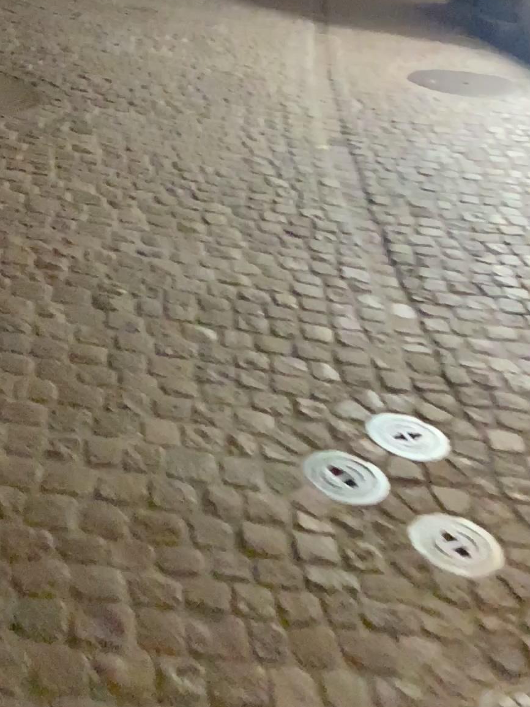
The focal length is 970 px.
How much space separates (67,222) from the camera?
318 centimetres

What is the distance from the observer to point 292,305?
3.01 m

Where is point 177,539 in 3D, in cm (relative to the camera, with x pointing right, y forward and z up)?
(-18, 193, -37)

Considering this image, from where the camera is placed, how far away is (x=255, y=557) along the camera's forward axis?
6.36ft

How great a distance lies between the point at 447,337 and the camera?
302 cm

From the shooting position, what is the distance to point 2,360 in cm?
235

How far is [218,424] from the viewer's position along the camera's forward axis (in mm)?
2328

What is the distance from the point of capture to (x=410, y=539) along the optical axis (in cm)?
210

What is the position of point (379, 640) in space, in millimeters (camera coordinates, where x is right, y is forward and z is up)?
(211, 1810, -531)

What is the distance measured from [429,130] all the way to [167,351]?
2.97 m

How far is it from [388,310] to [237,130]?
1.73m

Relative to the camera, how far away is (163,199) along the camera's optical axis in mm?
3560

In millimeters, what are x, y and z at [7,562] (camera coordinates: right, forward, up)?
(-474, 1760, -385)

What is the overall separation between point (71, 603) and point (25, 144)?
246 cm

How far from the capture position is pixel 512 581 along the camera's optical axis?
6.74ft
